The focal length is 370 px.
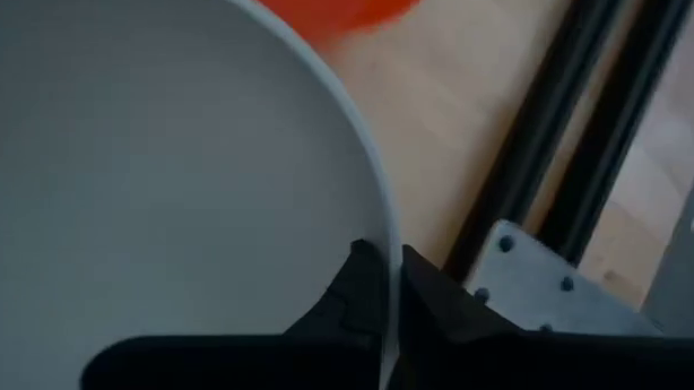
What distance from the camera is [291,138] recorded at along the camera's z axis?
115 millimetres

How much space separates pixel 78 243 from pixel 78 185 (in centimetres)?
2.1

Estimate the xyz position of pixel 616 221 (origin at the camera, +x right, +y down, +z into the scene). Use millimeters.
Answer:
(197, 19, 264)

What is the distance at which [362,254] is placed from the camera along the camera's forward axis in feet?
0.31

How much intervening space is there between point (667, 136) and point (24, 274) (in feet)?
1.32

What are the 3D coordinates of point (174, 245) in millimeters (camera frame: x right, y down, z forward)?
(-62, 18, 132)

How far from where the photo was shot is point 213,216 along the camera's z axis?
128 millimetres

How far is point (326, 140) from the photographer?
0.11 metres

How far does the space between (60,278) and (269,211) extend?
81mm

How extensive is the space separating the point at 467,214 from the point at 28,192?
7.85 inches

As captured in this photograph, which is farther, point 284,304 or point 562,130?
point 562,130

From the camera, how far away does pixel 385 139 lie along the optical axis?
191 millimetres

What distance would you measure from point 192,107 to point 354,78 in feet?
0.29

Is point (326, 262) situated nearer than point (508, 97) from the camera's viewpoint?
Yes

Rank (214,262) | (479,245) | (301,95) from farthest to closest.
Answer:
(479,245), (214,262), (301,95)

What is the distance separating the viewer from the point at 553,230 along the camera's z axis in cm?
21.8

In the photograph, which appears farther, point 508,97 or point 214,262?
point 508,97

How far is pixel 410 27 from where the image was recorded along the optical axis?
7.54 inches

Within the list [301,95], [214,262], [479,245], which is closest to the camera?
[301,95]

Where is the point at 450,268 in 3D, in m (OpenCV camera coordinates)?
(0.057, 0.041, 0.203)

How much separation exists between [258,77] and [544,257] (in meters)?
0.18

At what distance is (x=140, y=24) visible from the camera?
0.11 meters

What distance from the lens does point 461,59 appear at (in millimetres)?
205
